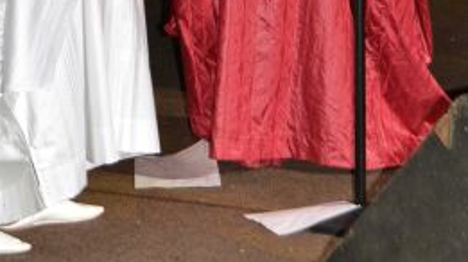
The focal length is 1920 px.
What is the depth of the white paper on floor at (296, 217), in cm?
457.0
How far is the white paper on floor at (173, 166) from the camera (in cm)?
498.0
